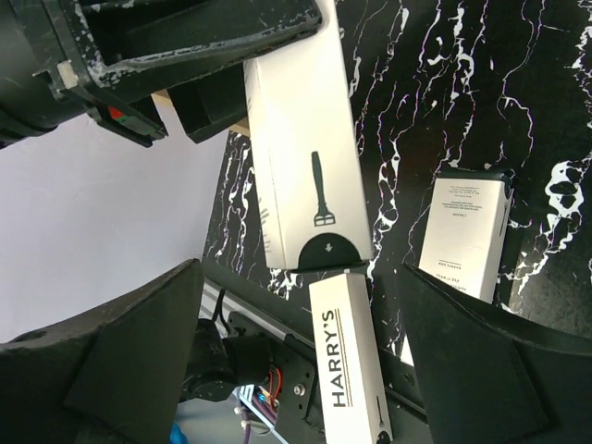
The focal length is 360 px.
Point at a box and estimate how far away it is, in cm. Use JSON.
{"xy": [350, 376], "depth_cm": 35.7}
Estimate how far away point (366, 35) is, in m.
0.450
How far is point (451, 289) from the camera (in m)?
0.109
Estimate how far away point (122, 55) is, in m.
0.126
